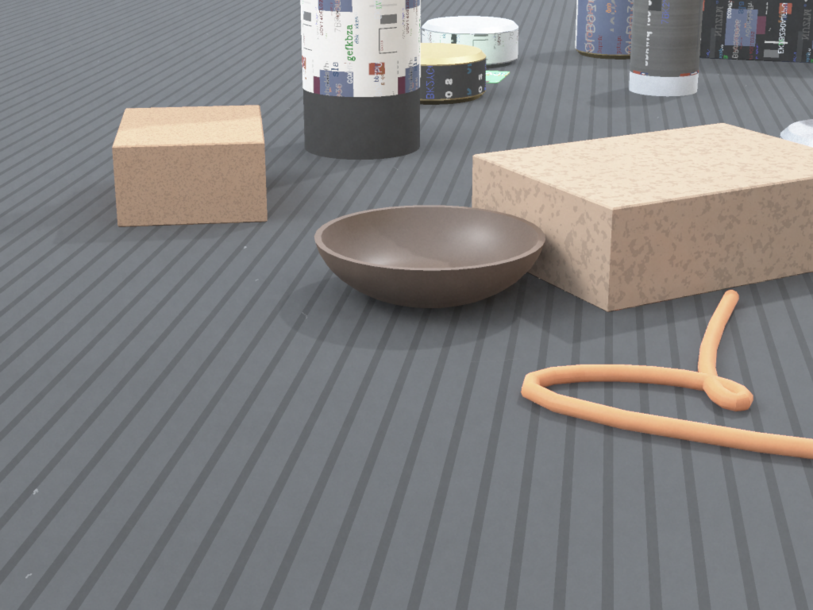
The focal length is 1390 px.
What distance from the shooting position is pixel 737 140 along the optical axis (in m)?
0.712

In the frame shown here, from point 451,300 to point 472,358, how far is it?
45mm

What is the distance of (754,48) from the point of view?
4.056 ft

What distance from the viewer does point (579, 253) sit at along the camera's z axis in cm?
61.6

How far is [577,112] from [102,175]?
363mm

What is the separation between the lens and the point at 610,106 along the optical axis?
1.044 meters

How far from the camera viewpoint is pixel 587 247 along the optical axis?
24.01 inches

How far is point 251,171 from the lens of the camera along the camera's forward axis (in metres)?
0.732

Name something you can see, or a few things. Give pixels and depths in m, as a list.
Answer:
- can (477, 34): 1.187 m
- bowl (429, 249): 0.664 m

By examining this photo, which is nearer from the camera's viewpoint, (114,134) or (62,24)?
(114,134)

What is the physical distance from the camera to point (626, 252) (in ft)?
1.968

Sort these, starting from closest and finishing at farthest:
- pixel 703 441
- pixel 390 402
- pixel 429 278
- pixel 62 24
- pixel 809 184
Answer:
pixel 703 441 < pixel 390 402 < pixel 429 278 < pixel 809 184 < pixel 62 24

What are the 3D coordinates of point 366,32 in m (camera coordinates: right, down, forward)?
(-0.025, -0.167, 0.853)

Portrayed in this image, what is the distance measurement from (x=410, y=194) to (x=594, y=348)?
0.257 meters

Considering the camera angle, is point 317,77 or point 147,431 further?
point 317,77

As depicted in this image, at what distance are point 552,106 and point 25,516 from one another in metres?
0.688

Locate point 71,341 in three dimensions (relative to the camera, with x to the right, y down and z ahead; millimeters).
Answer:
(-138, 15, 573)

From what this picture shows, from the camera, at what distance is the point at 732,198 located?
0.620 m
